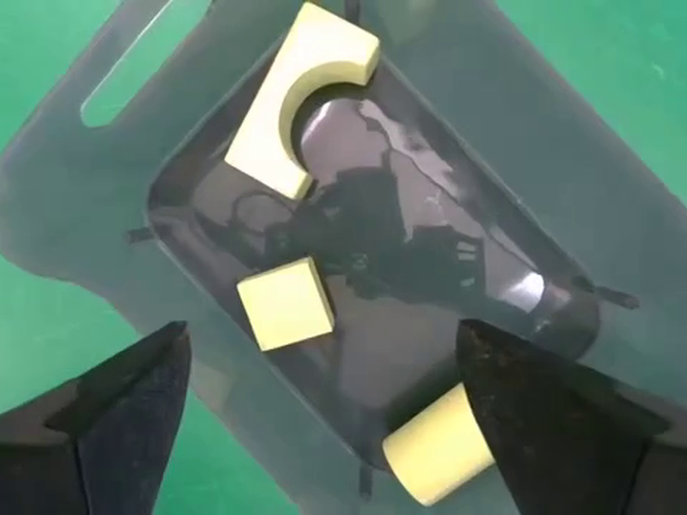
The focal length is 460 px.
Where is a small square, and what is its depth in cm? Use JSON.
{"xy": [282, 293], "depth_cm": 18.1}
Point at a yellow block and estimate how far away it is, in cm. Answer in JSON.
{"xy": [438, 455], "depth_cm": 16.7}
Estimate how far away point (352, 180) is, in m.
0.186
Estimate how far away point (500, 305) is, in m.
0.182
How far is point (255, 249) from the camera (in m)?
0.197
